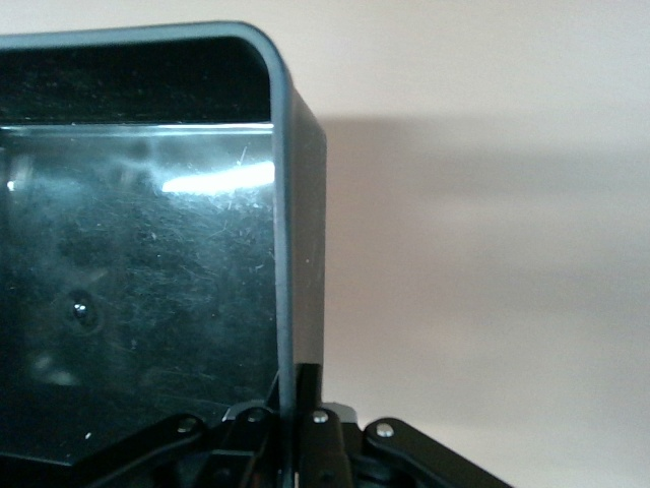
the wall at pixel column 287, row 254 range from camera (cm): 11.2
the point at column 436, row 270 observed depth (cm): 30.1
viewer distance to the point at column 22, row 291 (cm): 24.6
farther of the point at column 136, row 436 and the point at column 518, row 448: point at column 518, row 448
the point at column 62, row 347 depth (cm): 25.0
